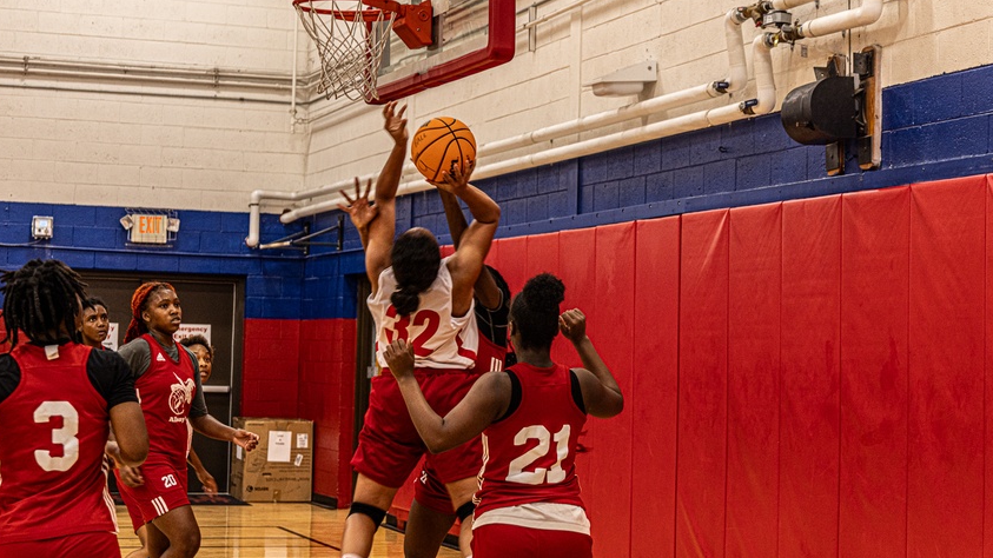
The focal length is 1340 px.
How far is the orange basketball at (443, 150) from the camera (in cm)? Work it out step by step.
Edges: (441, 116), (441, 184)
Actual size ≈ 26.6 cm
Apparent size = 184 − 116 = 68 px
Distance = focal length × actual size ÷ apparent size = 1340 × 26.6 ÷ 68 = 524.2 cm
